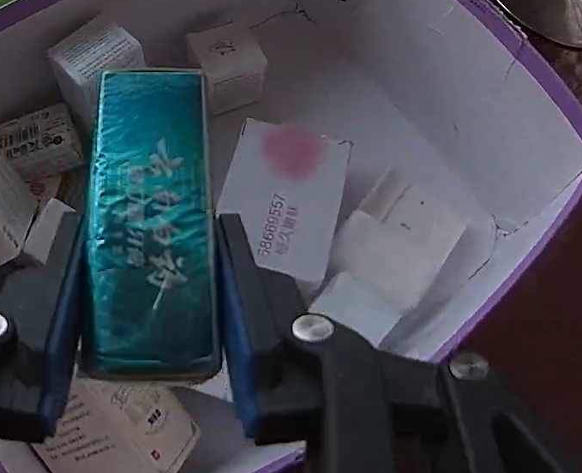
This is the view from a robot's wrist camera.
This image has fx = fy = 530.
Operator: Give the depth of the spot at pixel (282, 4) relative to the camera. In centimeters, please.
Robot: about 36.8cm
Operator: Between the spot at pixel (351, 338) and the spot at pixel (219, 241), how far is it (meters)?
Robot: about 0.037m
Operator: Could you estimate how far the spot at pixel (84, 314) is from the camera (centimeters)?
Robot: about 9.5cm
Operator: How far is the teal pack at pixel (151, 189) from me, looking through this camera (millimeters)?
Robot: about 106mm
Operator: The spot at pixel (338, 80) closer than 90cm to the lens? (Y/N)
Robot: Y
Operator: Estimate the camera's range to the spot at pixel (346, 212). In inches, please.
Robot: about 12.9in
